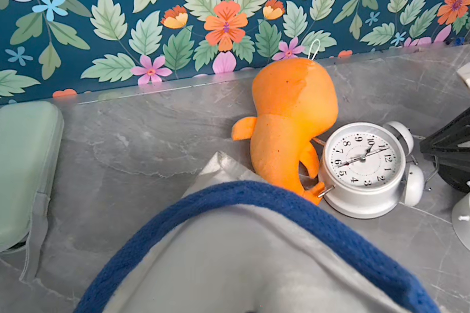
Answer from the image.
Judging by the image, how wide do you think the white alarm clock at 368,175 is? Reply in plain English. Best guess: 11.2cm.
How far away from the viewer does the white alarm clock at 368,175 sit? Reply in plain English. About 43.5cm.
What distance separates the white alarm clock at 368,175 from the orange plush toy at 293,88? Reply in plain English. approx 14.2cm
